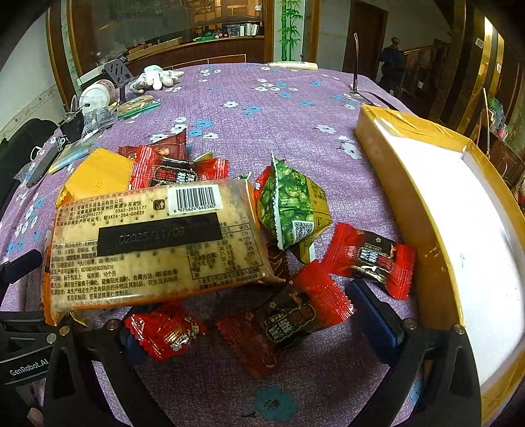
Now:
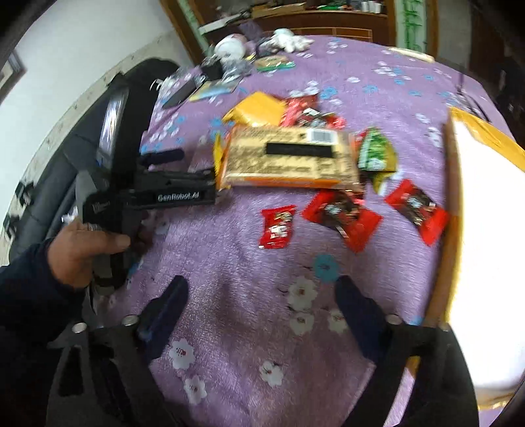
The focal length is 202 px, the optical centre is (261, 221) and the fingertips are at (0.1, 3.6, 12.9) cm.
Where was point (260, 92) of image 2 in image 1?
[99, 151]
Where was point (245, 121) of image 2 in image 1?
[77, 198]
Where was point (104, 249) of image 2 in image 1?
out of view
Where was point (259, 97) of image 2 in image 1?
[96, 158]
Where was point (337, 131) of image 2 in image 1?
[219, 183]
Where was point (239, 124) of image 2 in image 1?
[67, 202]
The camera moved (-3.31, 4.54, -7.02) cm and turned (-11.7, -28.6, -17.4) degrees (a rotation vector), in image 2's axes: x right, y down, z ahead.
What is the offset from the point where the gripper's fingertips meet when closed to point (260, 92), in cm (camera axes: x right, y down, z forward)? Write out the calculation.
Same point in image 1: (99, 151)
Lens distortion: too large to triangulate
Estimated depth ≈ 20.5 cm
Right of the camera ≈ -0.2 cm
Down from the camera ≈ -15.3 cm
Offset = (right, down, depth) - fingertips = (-0.2, -15.3, 20.5) - (0.1, 3.6, 12.9) = (-0.3, -18.9, 7.6) cm
Would closing now pinch that exact spot? no
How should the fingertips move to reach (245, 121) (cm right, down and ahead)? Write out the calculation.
Same point in image 1: (77, 198)
Lens distortion: too large to triangulate
Estimated depth ≈ 19.5 cm
Right of the camera ≈ -1.7 cm
Down from the camera ≈ -10.6 cm
Offset = (right, down, depth) - fingertips = (-1.7, -10.6, 19.5) - (0.1, 3.6, 12.9) = (-1.8, -14.2, 6.6) cm
Would closing now pinch that exact spot? no
